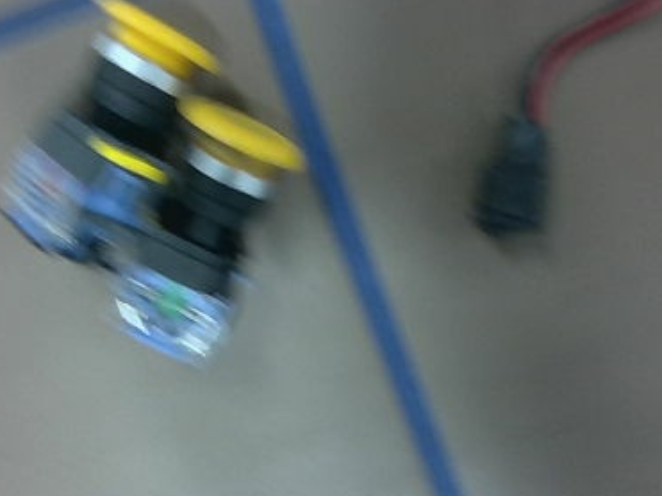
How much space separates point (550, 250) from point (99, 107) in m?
0.16

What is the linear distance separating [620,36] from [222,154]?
14.0 centimetres

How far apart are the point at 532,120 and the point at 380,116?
0.05 m

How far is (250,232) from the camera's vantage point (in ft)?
0.96

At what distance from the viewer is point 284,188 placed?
0.952ft

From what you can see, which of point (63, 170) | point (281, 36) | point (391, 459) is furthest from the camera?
point (391, 459)

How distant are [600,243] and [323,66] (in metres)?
0.11

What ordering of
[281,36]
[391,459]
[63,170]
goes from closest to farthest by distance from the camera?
1. [63,170]
2. [281,36]
3. [391,459]

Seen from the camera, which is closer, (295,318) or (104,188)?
(104,188)

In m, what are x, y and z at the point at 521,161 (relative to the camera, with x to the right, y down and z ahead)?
(0.063, -0.029, 0.274)

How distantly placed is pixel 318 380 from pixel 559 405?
0.286ft

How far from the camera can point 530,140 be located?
27.5cm

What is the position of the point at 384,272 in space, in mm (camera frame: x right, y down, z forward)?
(19, 9, 293)

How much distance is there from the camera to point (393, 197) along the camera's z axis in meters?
0.29

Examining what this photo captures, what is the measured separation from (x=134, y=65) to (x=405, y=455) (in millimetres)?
166

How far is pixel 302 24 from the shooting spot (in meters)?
0.28

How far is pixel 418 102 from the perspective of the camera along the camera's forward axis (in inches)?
11.18

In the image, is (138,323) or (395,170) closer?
(138,323)

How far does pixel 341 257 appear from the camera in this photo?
0.29 metres

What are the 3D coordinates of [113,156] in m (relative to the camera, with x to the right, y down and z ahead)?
(-0.066, -0.028, 0.249)

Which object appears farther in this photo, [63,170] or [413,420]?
[413,420]

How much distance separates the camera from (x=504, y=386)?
298 mm

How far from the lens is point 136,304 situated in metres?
0.27
